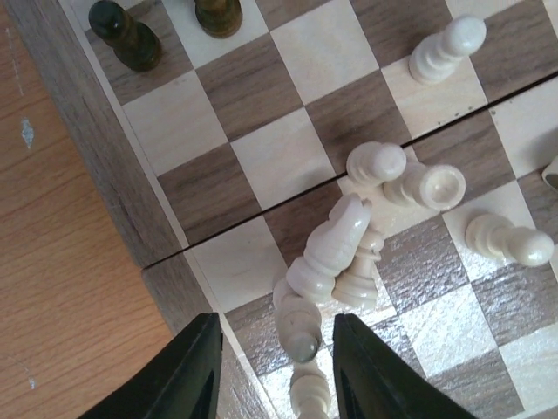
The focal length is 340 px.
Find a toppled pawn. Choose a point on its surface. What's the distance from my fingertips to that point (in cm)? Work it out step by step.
Where the fingertips would meet: at (278, 334), depth ~ 9.5 cm
Toppled pawn: at (493, 237), depth ~ 11.7 cm
Forward = object depth - fingertip depth = 11.7 - 9.5 = 2.2 cm
Right of the fingertips ~ 7.5 cm
Down from the fingertips ~ -2.5 cm
Straight-line distance = sqrt(forward**2 + right**2 + down**2) = sqrt(2.2**2 + 7.5**2 + (-2.5)**2) = 8.2 cm
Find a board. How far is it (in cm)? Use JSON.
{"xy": [242, 128], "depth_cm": 12.6}
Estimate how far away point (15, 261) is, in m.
0.159
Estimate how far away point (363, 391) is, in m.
0.065
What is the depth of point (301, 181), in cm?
12.8
